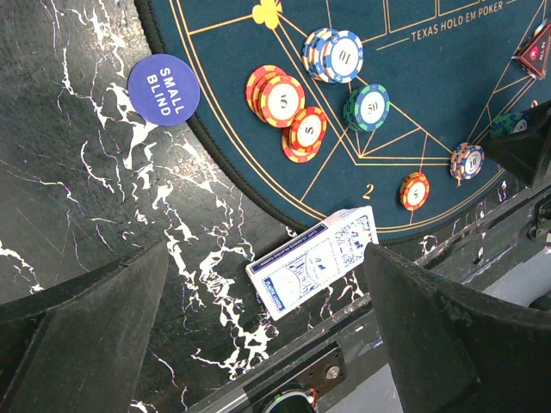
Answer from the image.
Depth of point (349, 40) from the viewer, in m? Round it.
0.27 m.

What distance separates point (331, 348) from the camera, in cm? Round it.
43 cm.

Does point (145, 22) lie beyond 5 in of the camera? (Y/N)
Y.

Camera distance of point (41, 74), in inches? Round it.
8 in.

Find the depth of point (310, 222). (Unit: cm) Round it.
33 cm.

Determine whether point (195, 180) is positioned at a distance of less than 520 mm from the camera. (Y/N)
Y.

